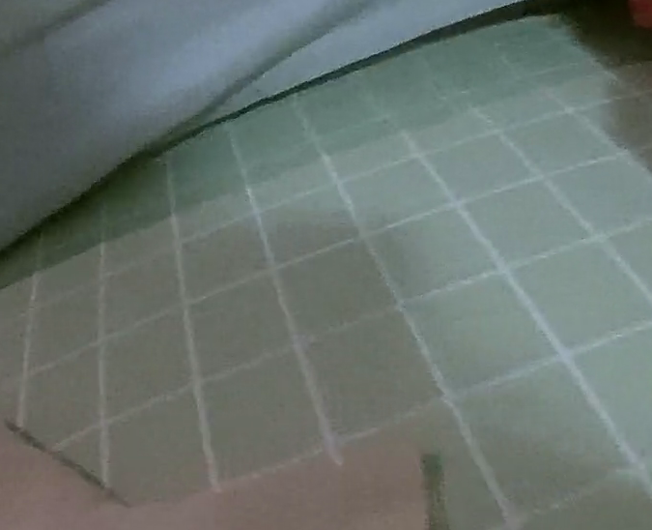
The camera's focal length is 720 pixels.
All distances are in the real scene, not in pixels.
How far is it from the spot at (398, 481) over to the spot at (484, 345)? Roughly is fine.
Around 2 inches
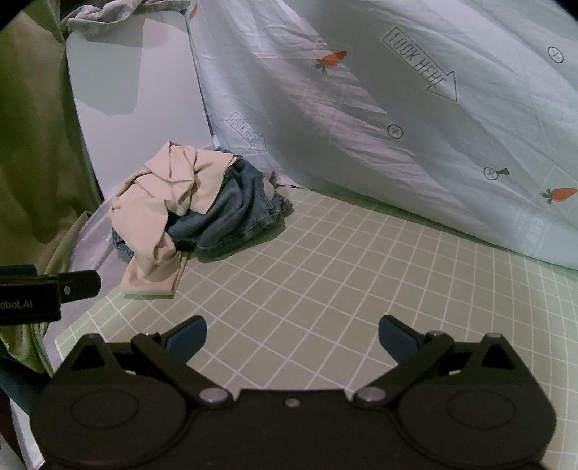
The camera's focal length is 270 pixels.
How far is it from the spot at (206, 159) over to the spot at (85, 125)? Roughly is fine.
Around 16 inches
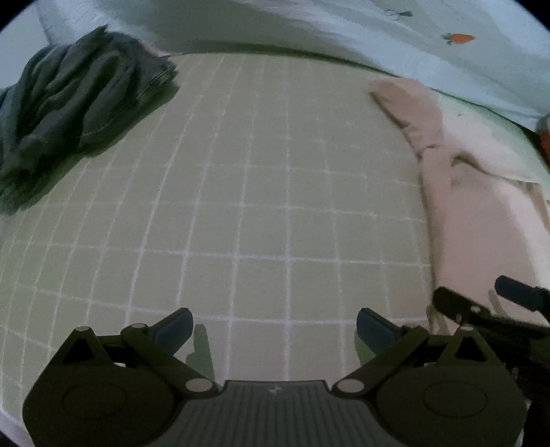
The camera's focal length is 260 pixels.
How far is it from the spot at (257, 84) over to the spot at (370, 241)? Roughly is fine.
Around 11 inches
